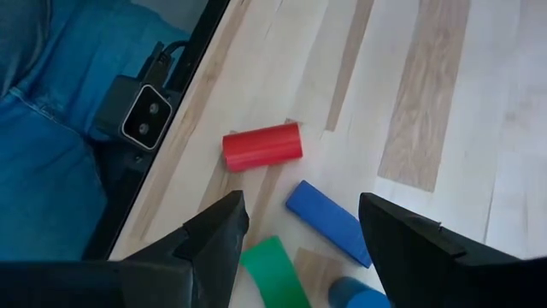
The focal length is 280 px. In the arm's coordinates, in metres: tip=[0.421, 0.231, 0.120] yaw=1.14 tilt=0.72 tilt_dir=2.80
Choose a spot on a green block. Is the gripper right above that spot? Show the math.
Green block: pixel (275, 269)
Going straight down, the gripper lands at: (303, 230)
Offset right in the picture ≈ -0.020 m
Offset up in the picture ≈ -0.028 m
Picture right, in the arm's axes = (cos(yaw), sin(yaw)) = (cos(1.14), sin(1.14)) = (0.418, 0.909)
Picture up, in the arm's axes = (-sin(yaw), cos(yaw)) = (-0.909, 0.418)
Move = offset right * picture right + offset up * picture up = -0.020 * (0.418, 0.909) + (-0.028) * (-0.909, 0.418) = (0.017, -0.030) m
Target = tip + move = (0.421, 0.231) + (0.017, -0.030) = (0.438, 0.201) m
Length of the move = sqrt(0.017^2 + (-0.030)^2) = 0.034 m
Lined up (within 0.02 m)? 0.034 >= 0.02, so no
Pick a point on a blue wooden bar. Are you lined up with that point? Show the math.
Blue wooden bar: pixel (329, 222)
Going straight down, the gripper lands at: (303, 230)
Offset right in the picture ≈ 0.019 m
Offset up in the picture ≈ 0.004 m
Picture right, in the arm's axes = (cos(yaw), sin(yaw)) = (cos(1.14), sin(1.14)) = (0.418, 0.909)
Picture up, in the arm's axes = (-sin(yaw), cos(yaw)) = (-0.909, 0.418)
Move = offset right * picture right + offset up * picture up = 0.019 * (0.418, 0.909) + 0.004 * (-0.909, 0.418) = (0.004, 0.019) m
Target = tip + move = (0.421, 0.231) + (0.004, 0.019) = (0.425, 0.250) m
Length of the move = sqrt(0.004^2 + 0.019^2) = 0.019 m
Lined up (within 0.02 m)? 0.019 < 0.02, so yes
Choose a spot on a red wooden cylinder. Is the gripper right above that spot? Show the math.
Red wooden cylinder: pixel (262, 146)
Going straight down, the gripper lands at: (303, 230)
Offset right in the picture ≈ -0.029 m
Offset up in the picture ≈ 0.059 m
Picture right, in the arm's axes = (cos(yaw), sin(yaw)) = (cos(1.14), sin(1.14)) = (0.418, 0.909)
Picture up, in the arm's axes = (-sin(yaw), cos(yaw)) = (-0.909, 0.418)
Move = offset right * picture right + offset up * picture up = -0.029 * (0.418, 0.909) + 0.059 * (-0.909, 0.418) = (-0.066, -0.002) m
Target = tip + move = (0.421, 0.231) + (-0.066, -0.002) = (0.355, 0.229) m
Length of the move = sqrt((-0.066)^2 + (-0.002)^2) = 0.066 m
Lined up (within 0.02 m)? 0.066 >= 0.02, so no
